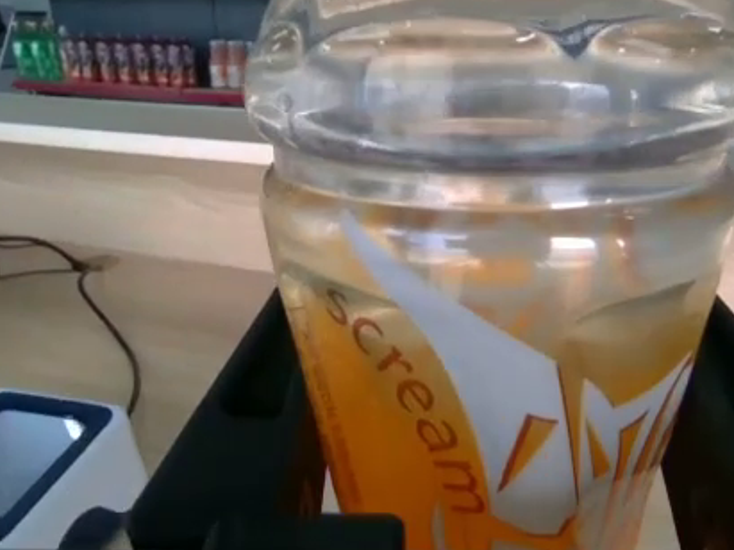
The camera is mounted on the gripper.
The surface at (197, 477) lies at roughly 2.8 inches from the camera.
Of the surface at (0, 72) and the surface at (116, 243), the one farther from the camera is the surface at (0, 72).
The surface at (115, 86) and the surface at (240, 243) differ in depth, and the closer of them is the surface at (240, 243).
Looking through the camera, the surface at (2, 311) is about 22.9 inches away.
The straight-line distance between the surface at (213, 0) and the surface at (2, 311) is 66.6 inches.
